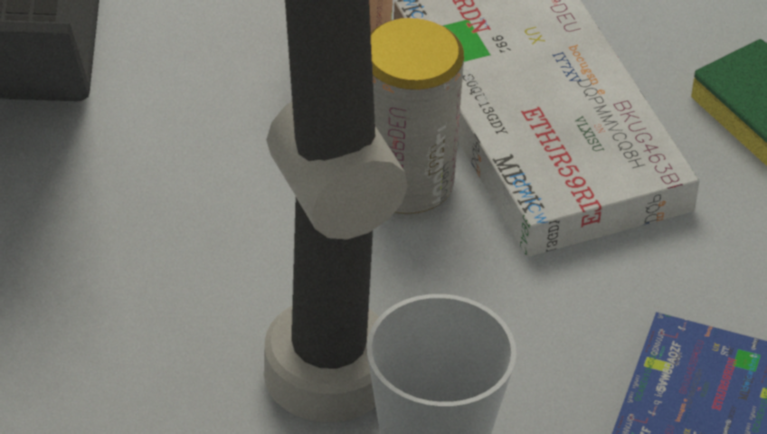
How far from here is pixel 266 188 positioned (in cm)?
215.1

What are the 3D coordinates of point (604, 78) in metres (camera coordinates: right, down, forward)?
(0.150, -0.094, 2.194)

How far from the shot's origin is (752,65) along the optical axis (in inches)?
87.21

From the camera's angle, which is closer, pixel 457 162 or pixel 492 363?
pixel 492 363

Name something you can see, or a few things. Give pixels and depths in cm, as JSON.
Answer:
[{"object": "box", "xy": [557, 123], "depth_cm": 216.2}]

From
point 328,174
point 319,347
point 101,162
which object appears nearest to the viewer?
point 328,174

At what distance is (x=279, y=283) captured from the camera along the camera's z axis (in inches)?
82.36

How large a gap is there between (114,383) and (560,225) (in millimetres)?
310

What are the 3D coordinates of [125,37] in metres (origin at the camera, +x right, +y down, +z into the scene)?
(-0.179, -0.124, 2.247)

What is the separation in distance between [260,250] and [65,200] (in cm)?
13.5

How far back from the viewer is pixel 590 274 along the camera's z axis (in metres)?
2.108

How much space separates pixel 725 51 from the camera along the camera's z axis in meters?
2.262

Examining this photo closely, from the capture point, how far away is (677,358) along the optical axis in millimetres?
2048

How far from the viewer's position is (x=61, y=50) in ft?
6.712

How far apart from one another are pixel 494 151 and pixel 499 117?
0.108 ft

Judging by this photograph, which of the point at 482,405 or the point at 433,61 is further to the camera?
the point at 433,61

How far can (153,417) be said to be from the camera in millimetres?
2009

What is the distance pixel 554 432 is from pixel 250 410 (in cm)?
18.9
